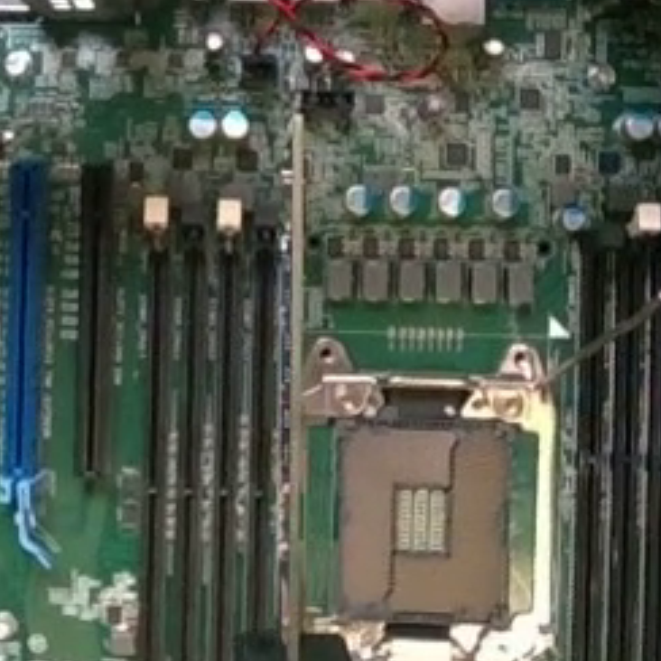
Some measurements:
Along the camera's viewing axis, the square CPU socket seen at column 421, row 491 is 30.9 cm out.
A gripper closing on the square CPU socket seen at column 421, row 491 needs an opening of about 4.8 cm.
